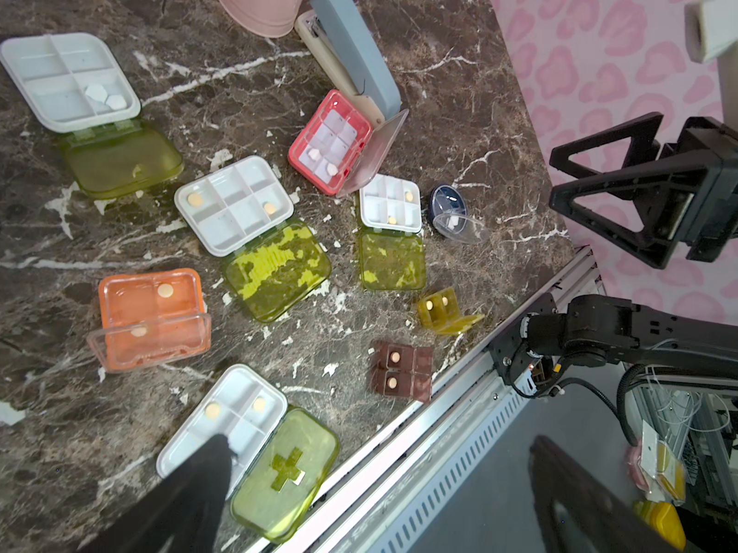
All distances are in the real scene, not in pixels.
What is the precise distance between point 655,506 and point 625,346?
0.46 meters

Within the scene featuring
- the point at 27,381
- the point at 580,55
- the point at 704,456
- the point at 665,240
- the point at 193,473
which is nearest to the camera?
the point at 193,473

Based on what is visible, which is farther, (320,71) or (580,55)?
(580,55)

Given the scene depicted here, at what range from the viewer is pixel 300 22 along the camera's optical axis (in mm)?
368

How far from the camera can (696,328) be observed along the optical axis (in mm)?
363

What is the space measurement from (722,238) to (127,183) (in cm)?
43.5

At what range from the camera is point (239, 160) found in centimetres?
30.9

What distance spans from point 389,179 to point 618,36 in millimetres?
538

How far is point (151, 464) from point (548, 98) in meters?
0.86

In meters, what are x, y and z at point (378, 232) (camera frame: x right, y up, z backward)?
(0.012, 0.052, -0.389)

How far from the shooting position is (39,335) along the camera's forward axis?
231 mm

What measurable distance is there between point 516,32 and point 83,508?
948mm

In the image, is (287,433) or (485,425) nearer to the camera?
(287,433)

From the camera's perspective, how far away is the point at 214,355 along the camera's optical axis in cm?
28.6

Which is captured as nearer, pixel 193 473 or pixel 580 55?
pixel 193 473

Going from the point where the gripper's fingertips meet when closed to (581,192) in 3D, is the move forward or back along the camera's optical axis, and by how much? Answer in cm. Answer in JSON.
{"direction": "forward", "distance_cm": 10.9}

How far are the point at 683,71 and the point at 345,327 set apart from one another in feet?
2.26

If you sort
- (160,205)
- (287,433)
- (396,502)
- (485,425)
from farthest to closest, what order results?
(485,425) > (396,502) > (287,433) > (160,205)

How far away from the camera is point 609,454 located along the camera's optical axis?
1.988 ft

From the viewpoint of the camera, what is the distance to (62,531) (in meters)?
0.22

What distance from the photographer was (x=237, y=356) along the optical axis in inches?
11.64

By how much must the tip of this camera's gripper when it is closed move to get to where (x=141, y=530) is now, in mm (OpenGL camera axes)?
(-47, 4, 34)

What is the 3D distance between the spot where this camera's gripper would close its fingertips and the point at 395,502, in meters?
0.33

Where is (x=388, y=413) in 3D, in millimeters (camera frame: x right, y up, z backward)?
(23, -153, -369)

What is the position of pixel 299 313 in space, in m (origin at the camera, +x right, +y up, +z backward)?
(-0.074, -0.037, -0.331)

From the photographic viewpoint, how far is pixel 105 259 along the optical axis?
256 millimetres

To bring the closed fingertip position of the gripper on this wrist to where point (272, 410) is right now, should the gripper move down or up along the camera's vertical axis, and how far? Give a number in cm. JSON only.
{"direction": "down", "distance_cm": 6.6}
